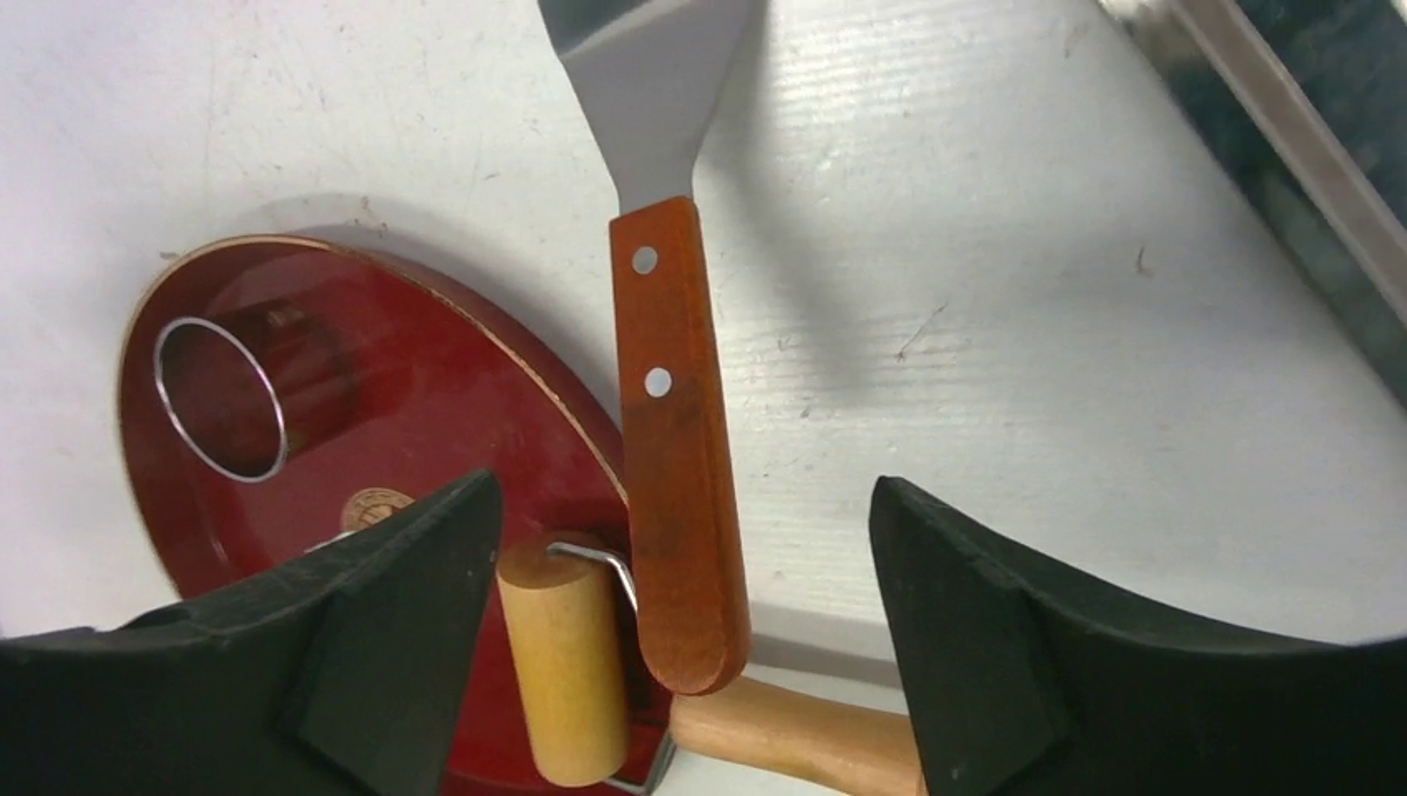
the spatula handle at <686, 546> est. width (centimeters):
2.3
the spatula handle at <686, 546> long side (centimeters):
11.1
nearer item, the small wooden cylinder at <555, 587> vs the spatula handle at <686, 546>:
spatula handle
the small wooden cylinder at <555, 587> distance from the spatula handle at <686, 546> (centimeters):
11.4
